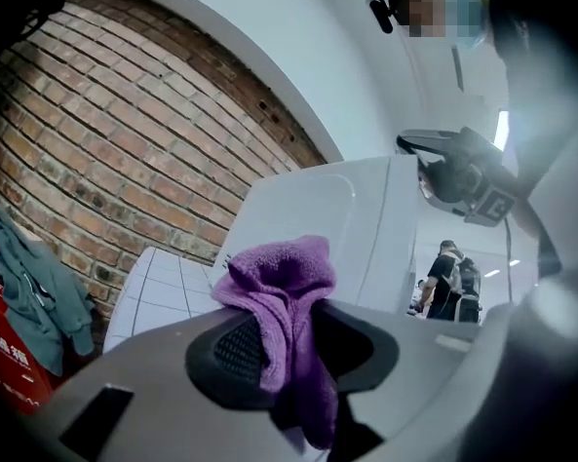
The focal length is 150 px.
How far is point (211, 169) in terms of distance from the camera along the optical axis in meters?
0.411

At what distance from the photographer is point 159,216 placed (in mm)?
329

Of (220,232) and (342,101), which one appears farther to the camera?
(342,101)

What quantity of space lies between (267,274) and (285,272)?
1.2 centimetres

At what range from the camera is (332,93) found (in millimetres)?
562

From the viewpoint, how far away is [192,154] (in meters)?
0.363

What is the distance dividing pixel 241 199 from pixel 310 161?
0.436 metres

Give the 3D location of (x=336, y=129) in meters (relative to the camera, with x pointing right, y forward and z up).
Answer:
(0.233, 0.608, 0.490)

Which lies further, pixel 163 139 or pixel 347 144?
pixel 347 144

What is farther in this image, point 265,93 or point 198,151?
point 265,93

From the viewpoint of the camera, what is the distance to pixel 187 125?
0.331m

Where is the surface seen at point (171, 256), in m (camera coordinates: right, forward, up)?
(-0.309, 0.323, -0.070)

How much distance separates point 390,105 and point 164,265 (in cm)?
266.0

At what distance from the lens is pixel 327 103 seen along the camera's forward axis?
1.760 feet

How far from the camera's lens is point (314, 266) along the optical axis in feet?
0.311

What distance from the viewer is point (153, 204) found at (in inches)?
12.32

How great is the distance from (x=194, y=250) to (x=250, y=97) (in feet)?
1.967

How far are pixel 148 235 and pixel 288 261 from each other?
44.3 centimetres

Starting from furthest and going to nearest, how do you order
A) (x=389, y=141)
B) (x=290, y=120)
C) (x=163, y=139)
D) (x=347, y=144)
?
(x=389, y=141) > (x=347, y=144) > (x=290, y=120) > (x=163, y=139)

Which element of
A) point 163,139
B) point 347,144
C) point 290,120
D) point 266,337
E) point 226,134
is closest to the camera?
point 266,337

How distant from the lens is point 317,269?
0.312 ft

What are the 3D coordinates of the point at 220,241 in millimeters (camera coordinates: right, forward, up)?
(-229, 468, -35)

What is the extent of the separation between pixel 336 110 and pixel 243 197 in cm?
63.9
